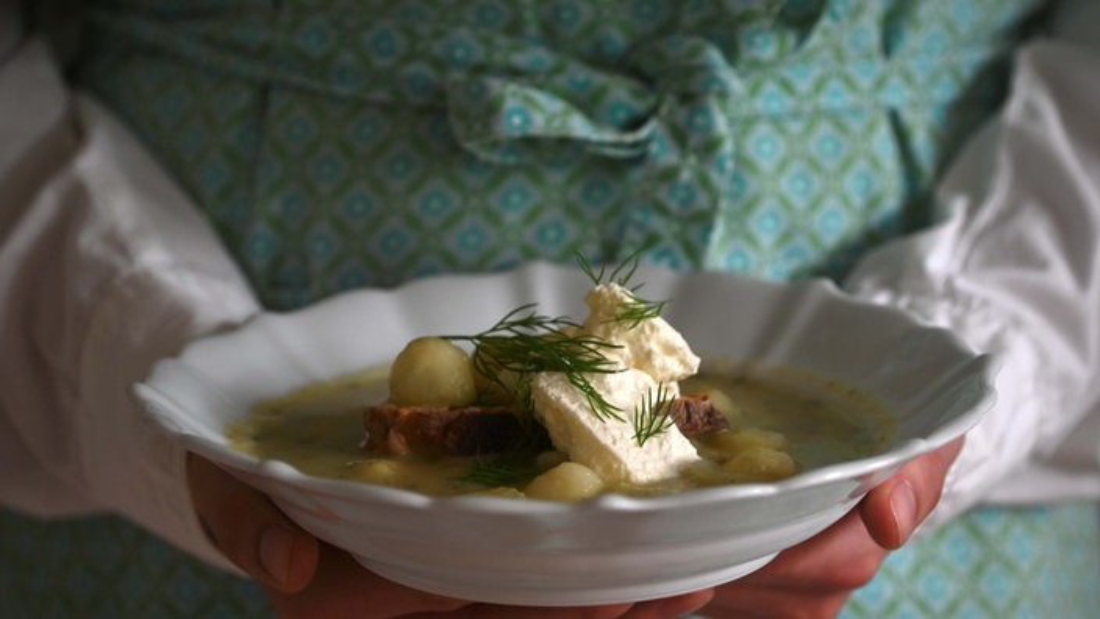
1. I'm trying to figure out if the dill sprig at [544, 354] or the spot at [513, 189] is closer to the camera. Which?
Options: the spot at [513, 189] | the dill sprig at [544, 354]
the dill sprig at [544, 354]
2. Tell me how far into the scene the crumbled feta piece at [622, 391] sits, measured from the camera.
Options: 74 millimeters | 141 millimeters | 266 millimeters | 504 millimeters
504 millimeters
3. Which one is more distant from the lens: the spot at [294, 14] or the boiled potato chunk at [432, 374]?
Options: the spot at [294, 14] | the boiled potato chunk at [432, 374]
the spot at [294, 14]
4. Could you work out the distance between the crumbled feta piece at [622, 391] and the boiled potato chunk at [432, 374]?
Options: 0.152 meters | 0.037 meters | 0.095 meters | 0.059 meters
0.059 meters
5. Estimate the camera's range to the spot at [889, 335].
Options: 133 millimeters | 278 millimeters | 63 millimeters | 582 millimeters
582 millimeters
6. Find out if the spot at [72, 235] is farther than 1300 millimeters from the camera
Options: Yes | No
No
